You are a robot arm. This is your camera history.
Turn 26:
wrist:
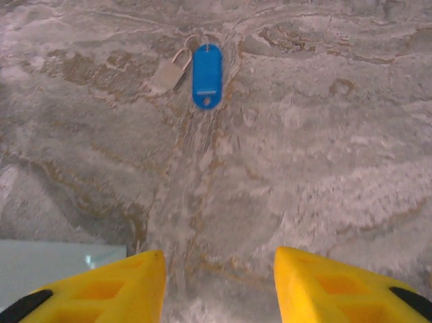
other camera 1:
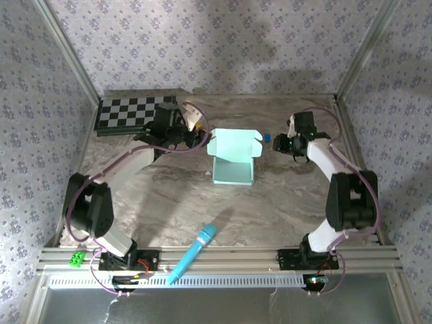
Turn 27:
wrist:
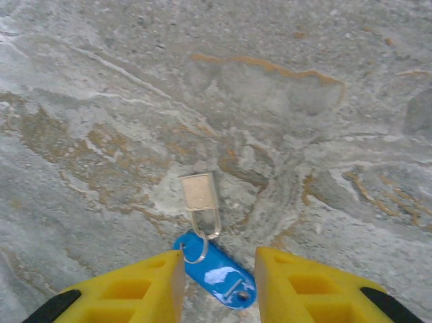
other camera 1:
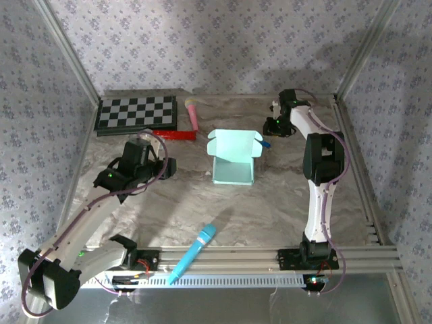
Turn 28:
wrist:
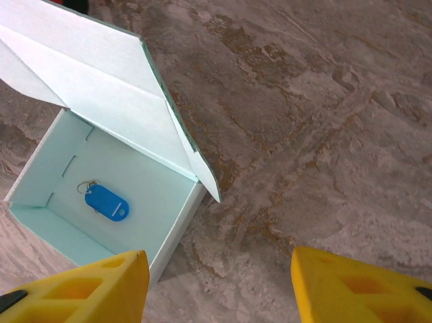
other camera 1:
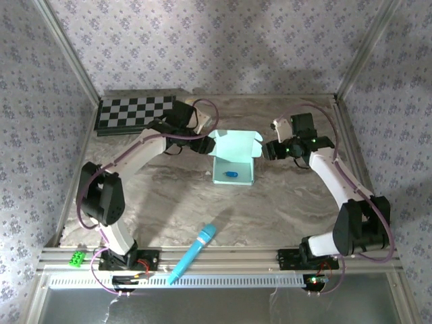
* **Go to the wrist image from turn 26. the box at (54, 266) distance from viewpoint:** 22.9cm.
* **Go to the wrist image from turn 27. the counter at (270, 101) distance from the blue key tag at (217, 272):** 8.5cm.
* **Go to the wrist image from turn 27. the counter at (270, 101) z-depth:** 11.5cm.
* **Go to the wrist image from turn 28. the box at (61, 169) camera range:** 27.3cm.
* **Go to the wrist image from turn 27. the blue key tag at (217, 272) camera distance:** 12.8cm.
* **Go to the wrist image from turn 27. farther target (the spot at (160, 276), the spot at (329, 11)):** The spot at (329, 11).
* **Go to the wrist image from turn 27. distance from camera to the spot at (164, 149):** 13.2cm.
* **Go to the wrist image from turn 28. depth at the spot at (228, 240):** 23.8cm.
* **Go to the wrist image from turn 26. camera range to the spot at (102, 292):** 7.3cm.
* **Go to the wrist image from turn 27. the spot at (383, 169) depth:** 10.6cm.
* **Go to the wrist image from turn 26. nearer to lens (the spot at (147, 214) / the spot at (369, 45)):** The spot at (369, 45).
